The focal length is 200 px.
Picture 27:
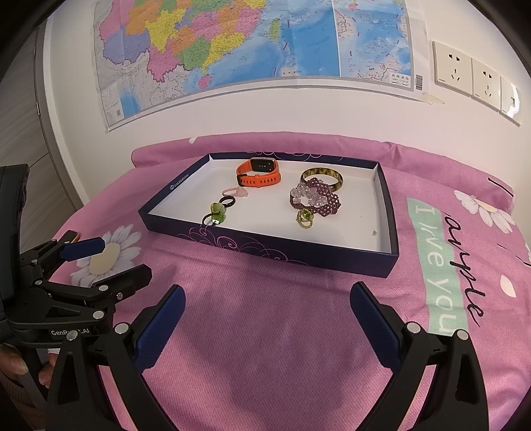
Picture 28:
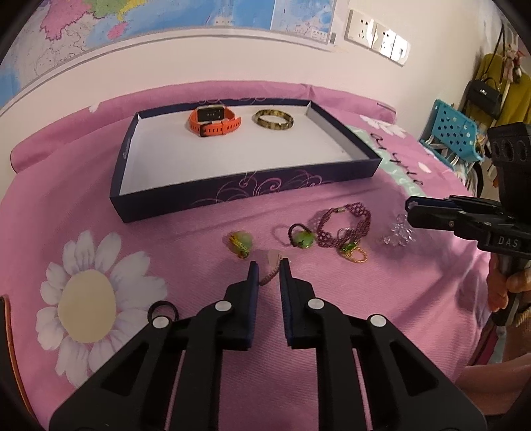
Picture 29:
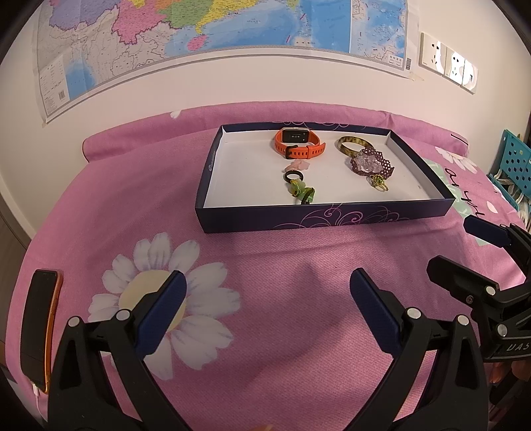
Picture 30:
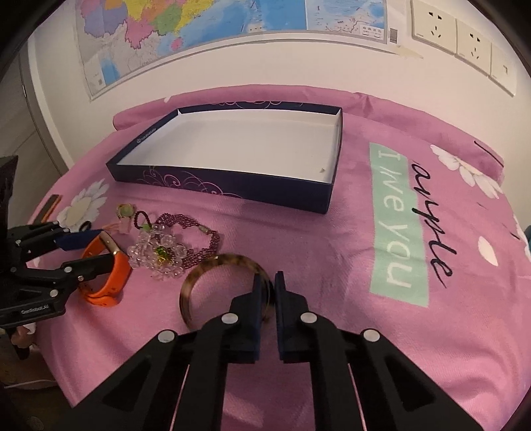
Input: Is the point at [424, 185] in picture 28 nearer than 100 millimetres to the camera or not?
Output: Nope
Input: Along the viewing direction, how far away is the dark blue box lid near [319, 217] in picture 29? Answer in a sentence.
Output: It's 175 millimetres away.
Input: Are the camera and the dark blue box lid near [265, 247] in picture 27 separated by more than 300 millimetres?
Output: Nope
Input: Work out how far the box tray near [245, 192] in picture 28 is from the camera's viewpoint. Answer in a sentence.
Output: Its depth is about 179 millimetres.
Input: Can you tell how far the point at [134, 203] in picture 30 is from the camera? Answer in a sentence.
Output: The depth is 197 millimetres.
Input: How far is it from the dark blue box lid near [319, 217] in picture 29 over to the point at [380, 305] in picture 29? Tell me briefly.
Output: Around 110 millimetres, point to point.
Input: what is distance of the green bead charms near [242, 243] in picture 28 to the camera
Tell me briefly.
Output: 143 millimetres from the camera.
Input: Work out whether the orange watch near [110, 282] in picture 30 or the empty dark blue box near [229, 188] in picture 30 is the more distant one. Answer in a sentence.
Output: The empty dark blue box, it's more distant.
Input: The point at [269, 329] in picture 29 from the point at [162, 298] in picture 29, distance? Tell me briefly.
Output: Looks like 78 millimetres.
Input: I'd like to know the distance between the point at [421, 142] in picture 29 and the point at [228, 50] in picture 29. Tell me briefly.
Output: roughly 421 millimetres
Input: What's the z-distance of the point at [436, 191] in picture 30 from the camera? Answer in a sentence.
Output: It's 164 millimetres away.
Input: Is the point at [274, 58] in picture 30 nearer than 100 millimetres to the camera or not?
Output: Nope
